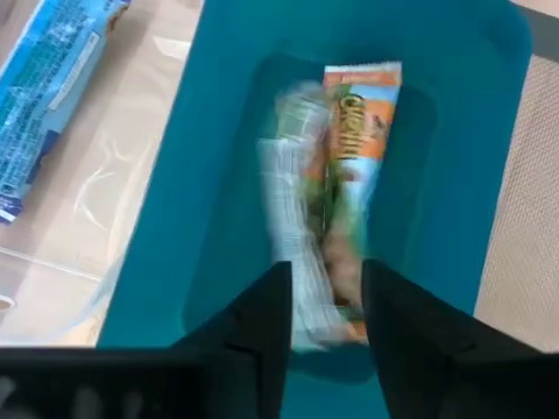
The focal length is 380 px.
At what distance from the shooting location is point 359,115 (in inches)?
7.44

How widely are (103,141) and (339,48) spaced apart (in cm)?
14.2

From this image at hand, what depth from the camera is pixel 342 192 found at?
18.8 cm

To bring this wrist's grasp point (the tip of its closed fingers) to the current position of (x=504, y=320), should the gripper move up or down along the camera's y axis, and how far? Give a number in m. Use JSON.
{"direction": "down", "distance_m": 0.041}

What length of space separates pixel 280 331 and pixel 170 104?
17.6 cm

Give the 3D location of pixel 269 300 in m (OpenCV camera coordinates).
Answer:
(-0.002, 0.019, 0.078)

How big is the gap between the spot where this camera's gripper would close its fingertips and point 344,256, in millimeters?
78

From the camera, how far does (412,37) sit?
0.173 meters

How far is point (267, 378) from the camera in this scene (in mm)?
66

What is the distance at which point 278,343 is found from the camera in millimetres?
76

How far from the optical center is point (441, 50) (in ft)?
0.564

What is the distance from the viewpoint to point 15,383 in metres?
0.036

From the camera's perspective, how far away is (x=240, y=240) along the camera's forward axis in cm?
21.4

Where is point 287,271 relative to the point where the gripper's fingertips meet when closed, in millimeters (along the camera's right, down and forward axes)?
(-13, -4, -12)

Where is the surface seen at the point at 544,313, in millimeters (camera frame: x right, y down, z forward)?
(148, 58, 202)

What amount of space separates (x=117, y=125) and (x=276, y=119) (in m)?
0.092

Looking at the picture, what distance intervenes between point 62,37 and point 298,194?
0.469 feet

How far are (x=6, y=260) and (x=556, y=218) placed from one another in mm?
312

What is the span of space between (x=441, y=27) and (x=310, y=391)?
6.98 inches

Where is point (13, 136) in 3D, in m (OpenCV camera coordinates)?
(-0.132, -0.036, 0.192)

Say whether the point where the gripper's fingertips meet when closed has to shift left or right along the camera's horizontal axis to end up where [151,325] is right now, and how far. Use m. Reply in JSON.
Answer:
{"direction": "left", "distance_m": 0.068}

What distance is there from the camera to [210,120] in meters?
0.168
